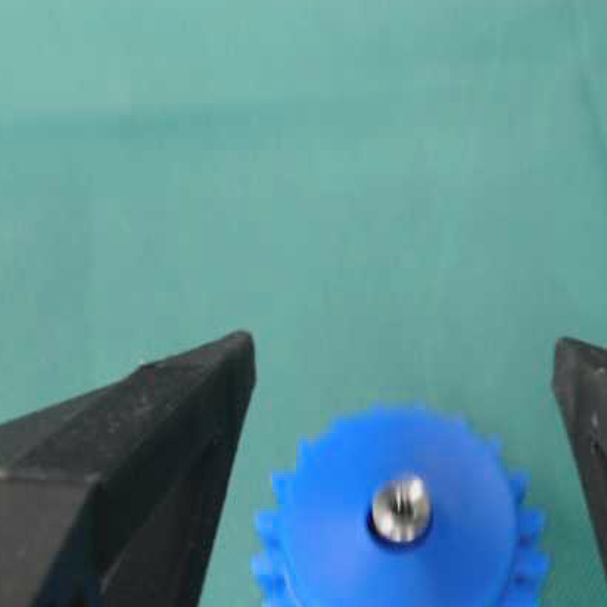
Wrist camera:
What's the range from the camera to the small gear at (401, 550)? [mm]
193 mm
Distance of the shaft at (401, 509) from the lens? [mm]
194 mm
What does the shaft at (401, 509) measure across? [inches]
0.5 in
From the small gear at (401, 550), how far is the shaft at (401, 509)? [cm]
0.8 cm
